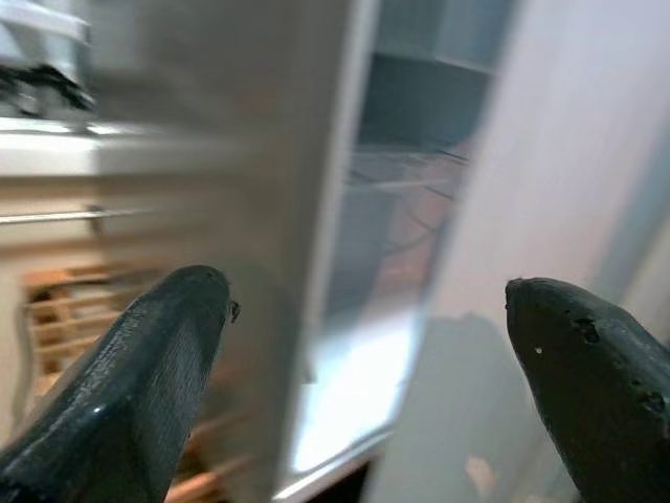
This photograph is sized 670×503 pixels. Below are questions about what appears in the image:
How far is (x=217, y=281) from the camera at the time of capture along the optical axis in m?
0.09

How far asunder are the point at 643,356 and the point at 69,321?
59.4 cm

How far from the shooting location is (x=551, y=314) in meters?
0.08

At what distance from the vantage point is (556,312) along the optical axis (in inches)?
3.15

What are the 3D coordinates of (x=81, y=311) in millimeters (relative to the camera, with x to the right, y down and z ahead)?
(-317, 80, 529)

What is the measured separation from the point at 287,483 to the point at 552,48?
0.27 meters

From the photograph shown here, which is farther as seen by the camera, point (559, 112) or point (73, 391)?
point (559, 112)

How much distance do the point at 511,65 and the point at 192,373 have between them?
0.14 meters

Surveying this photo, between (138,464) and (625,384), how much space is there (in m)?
0.07

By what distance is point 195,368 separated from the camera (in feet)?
0.25

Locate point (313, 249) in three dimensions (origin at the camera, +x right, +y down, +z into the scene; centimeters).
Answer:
(-1.0, 0.1, 20.2)

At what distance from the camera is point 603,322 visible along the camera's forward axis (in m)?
0.07

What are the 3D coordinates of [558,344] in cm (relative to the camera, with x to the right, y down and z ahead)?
(4.2, 1.8, 7.9)

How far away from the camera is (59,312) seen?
531 millimetres

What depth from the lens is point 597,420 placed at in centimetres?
7.1

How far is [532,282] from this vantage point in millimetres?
93

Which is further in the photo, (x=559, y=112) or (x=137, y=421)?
(x=559, y=112)

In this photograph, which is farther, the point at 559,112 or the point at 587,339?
the point at 559,112

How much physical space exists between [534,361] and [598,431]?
0.063ft

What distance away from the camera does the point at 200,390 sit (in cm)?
8.2

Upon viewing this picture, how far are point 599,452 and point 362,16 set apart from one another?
0.15 metres
